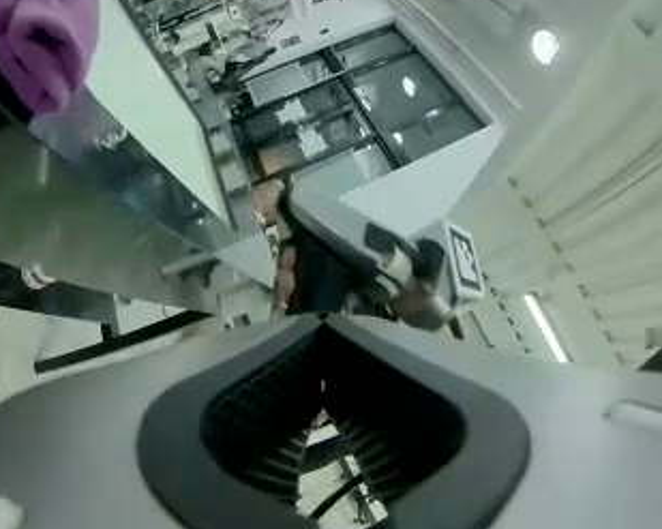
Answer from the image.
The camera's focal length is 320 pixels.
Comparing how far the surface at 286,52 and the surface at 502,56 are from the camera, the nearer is the surface at 502,56.
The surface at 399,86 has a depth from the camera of 5.48 m.
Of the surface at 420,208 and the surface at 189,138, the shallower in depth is the surface at 189,138.
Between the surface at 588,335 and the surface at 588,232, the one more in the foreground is the surface at 588,232.
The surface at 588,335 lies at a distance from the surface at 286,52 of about 6.56 m.
